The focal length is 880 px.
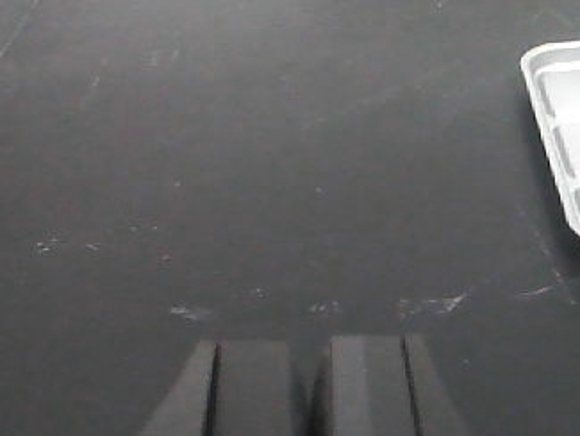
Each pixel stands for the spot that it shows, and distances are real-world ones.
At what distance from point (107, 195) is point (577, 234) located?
0.648ft

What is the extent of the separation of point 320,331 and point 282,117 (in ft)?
0.467

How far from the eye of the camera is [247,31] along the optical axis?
49.7 cm

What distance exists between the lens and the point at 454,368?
287 mm

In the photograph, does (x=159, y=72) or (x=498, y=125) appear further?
(x=159, y=72)

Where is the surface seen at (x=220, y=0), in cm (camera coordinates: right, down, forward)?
(-4.2, -13.3, 53.4)

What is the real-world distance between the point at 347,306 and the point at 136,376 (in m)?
0.077

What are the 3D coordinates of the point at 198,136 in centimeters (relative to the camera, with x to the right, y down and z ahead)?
(-4.3, -3.8, 41.5)

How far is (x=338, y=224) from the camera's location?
35.1 centimetres

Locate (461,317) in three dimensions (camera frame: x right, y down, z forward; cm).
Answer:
(5.9, 3.4, 30.4)

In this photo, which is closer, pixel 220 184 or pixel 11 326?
pixel 11 326

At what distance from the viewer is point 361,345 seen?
10.8cm

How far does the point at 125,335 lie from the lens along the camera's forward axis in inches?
12.66

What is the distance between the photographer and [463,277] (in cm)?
31.8

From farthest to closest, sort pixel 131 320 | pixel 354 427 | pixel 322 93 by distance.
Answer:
pixel 322 93 > pixel 131 320 > pixel 354 427

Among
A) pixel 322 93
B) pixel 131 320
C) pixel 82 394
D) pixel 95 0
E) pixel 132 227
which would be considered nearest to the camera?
pixel 82 394

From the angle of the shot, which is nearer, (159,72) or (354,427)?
(354,427)

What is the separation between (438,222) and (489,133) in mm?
64

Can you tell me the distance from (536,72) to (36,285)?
0.786 feet

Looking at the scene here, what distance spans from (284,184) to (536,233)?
107mm

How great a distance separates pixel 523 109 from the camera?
0.394 meters

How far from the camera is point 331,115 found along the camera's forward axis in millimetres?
413

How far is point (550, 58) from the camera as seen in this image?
1.335 ft
